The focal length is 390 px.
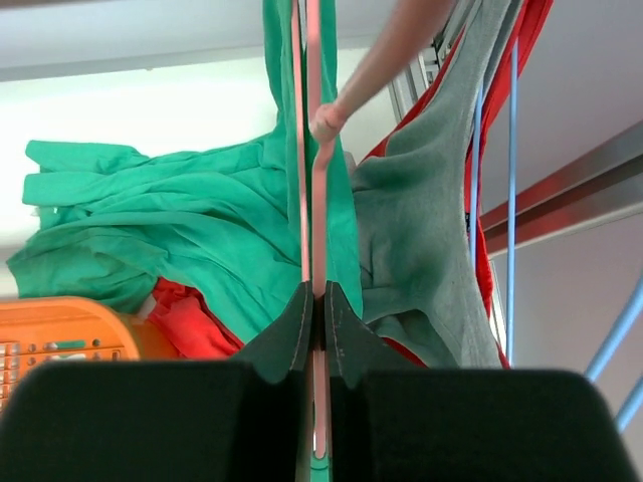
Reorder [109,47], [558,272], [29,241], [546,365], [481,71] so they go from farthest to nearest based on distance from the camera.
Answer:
[109,47] → [29,241] → [546,365] → [558,272] → [481,71]

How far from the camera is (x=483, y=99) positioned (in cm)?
24.0

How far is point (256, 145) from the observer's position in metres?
0.531

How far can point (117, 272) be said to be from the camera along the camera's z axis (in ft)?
1.580

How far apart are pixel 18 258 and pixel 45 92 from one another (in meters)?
0.244

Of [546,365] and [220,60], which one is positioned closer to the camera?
[546,365]

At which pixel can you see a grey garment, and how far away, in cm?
(422, 221), 30.4 cm

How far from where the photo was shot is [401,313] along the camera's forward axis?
0.373 metres

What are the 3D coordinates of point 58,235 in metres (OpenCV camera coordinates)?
(-0.334, -0.014, 0.491)

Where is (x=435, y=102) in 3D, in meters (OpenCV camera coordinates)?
(0.080, -0.102, 0.277)

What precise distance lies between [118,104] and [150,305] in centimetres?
29.6

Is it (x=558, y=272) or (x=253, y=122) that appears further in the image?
(x=253, y=122)

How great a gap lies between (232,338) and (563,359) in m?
0.368

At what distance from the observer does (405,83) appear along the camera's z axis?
1.823 feet

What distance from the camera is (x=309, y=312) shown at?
0.363 feet

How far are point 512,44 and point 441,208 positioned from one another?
107 mm

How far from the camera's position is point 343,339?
9.0 centimetres

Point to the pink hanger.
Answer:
(319,211)

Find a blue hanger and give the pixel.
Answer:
[512,152]

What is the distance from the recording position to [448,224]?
0.257 meters
